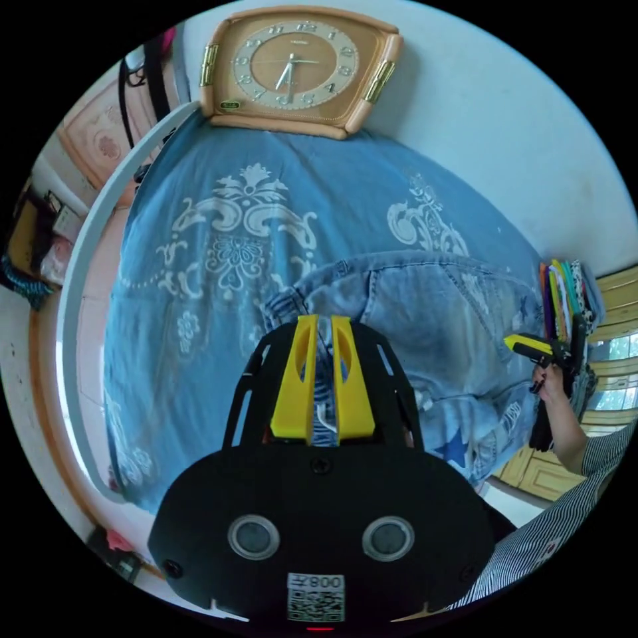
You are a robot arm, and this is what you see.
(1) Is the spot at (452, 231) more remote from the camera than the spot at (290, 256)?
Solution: Yes
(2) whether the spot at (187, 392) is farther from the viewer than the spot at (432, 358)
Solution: No
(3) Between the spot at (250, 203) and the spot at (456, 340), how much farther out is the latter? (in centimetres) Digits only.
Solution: 7.5
